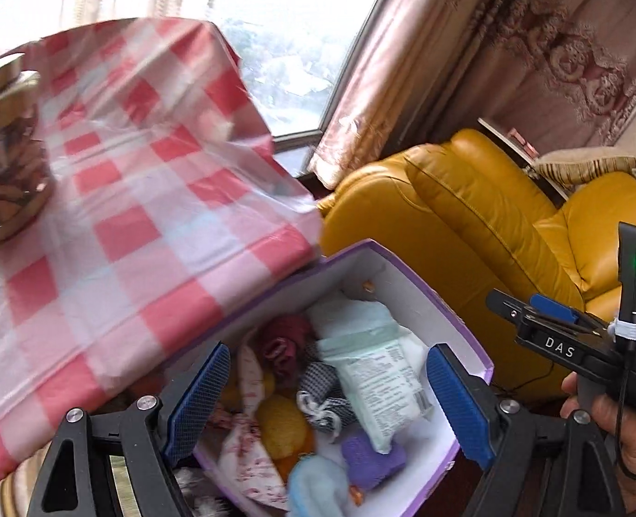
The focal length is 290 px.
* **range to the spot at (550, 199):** 96.9 cm
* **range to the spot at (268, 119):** 131.5 cm
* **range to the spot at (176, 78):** 29.5 cm
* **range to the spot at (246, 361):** 25.5 cm
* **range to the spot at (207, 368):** 8.9 cm
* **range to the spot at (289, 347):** 28.0 cm
